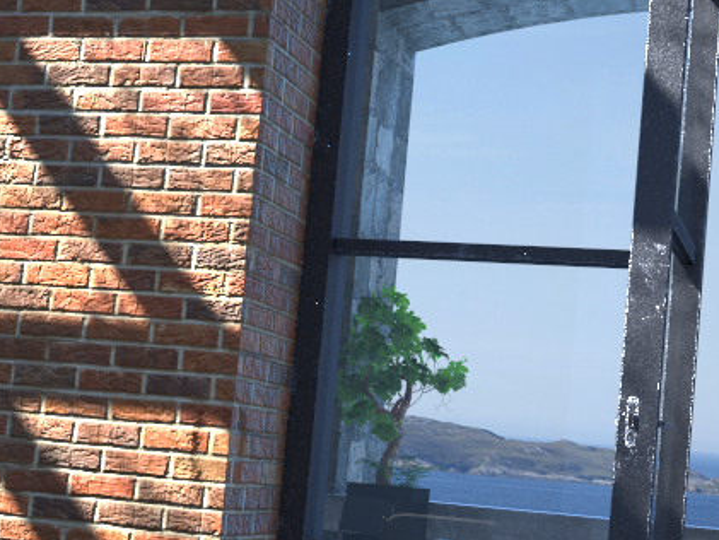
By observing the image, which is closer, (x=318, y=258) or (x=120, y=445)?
(x=120, y=445)

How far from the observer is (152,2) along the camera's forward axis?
156 inches

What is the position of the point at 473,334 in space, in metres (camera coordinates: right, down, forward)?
(0.31, 0.17, 4.07)

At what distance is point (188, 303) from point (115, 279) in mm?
215

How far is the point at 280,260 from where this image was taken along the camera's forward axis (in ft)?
13.1

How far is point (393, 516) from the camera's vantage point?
4053 millimetres

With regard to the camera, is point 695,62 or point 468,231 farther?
point 468,231

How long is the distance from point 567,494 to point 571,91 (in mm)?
1077

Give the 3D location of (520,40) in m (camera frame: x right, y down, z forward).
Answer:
(0.44, -0.62, 4.15)

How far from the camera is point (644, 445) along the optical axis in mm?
3064

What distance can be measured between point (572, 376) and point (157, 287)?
1.10 metres

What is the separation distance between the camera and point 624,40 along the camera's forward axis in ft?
13.3

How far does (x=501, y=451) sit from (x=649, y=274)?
102 cm

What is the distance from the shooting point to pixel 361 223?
421 centimetres

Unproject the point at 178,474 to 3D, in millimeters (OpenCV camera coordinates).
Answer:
(-450, 508, 3744)

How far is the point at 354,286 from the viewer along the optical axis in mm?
4188

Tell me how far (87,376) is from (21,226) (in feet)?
1.46

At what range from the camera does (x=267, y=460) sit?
397 cm

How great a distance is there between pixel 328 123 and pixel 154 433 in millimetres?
1003

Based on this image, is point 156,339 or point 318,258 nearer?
point 156,339

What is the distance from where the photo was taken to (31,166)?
13.1 feet
